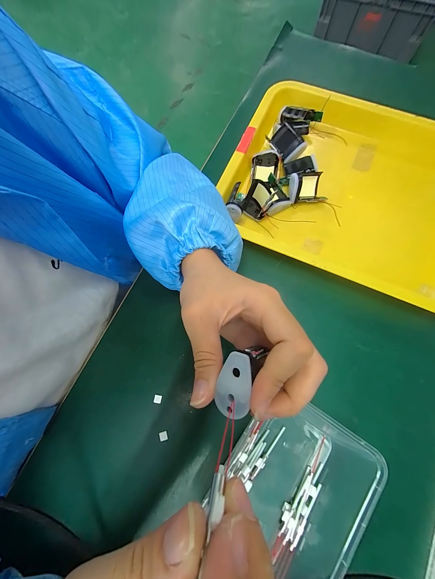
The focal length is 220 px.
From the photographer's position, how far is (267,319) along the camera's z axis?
129 mm

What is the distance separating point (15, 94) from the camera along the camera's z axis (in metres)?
0.151

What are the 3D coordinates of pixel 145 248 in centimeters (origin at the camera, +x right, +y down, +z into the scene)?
(-7.0, -4.0, 21.6)

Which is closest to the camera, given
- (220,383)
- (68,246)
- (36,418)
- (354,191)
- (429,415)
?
(220,383)

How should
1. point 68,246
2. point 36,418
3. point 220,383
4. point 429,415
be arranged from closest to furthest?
point 220,383
point 68,246
point 36,418
point 429,415

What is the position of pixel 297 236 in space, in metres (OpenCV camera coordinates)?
(0.105, -0.069, 0.299)

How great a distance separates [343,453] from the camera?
232 millimetres

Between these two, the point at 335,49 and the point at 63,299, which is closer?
the point at 63,299

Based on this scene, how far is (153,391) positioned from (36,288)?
15.8 centimetres

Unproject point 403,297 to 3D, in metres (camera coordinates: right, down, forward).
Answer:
(0.202, 0.009, 0.247)

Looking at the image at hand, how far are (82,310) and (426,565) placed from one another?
0.413 meters

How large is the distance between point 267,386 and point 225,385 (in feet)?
0.081

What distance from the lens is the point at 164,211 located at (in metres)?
0.196

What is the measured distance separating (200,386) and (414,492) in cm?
27.1

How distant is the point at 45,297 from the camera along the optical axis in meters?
0.207

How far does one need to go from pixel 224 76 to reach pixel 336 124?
1.562m

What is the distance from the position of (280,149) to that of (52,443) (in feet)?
1.526

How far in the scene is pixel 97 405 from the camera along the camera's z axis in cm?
25.5

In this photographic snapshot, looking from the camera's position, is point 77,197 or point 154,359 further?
point 154,359

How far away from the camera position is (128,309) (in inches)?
10.93

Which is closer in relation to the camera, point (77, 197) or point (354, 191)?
point (77, 197)

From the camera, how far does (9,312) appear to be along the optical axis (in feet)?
0.597

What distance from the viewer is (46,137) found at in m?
0.176
